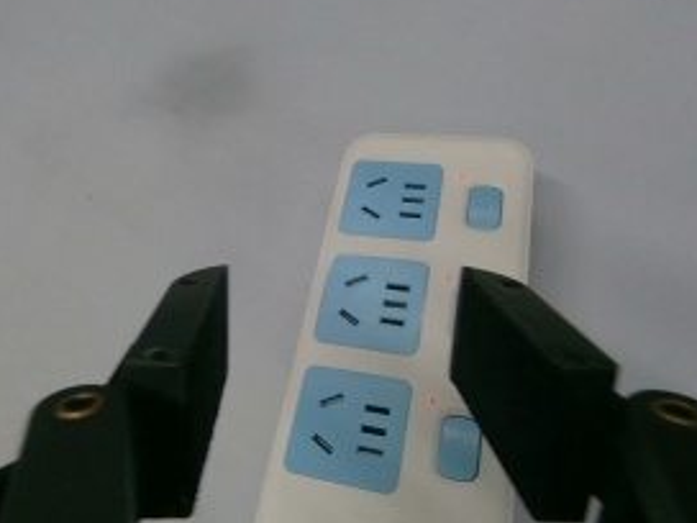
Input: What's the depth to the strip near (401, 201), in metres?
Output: 0.207
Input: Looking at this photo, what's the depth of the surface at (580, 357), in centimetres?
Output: 7.7
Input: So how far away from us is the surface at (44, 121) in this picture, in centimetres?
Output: 29.7
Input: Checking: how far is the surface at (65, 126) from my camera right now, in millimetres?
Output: 292
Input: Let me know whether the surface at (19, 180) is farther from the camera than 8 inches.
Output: Yes
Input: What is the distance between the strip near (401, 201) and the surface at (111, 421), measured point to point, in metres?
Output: 0.157
